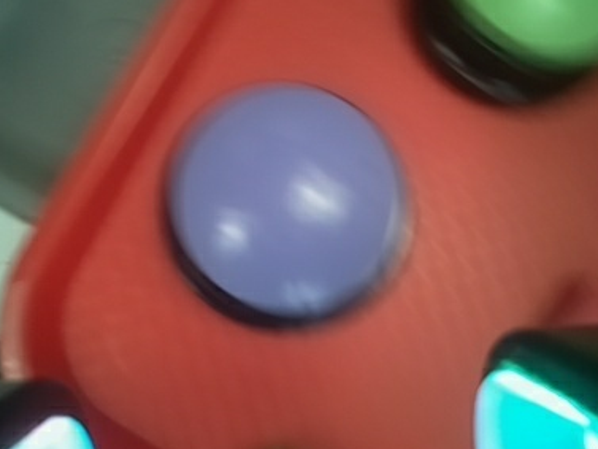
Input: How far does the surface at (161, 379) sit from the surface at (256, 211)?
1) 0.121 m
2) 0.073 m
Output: 2) 0.073 m
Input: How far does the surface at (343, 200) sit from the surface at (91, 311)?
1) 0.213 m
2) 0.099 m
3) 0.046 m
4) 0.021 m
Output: 2) 0.099 m
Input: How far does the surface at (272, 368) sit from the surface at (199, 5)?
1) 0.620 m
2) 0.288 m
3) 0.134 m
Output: 3) 0.134 m
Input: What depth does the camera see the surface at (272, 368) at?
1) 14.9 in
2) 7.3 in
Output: 2) 7.3 in
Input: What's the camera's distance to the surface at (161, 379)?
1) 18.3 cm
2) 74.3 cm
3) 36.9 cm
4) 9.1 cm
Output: 1) 18.3 cm
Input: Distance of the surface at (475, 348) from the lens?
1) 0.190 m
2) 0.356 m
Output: 1) 0.190 m
